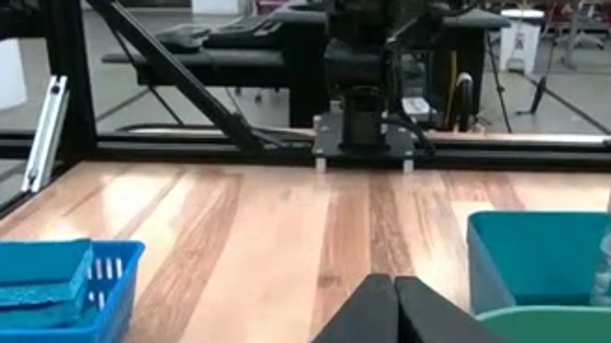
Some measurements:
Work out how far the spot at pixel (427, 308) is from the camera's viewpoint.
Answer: About 88 millimeters.
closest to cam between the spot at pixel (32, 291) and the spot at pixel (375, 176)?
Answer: The spot at pixel (32, 291).
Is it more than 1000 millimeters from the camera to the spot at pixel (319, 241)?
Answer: No.
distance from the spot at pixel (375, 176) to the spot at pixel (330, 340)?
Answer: About 659 millimeters.
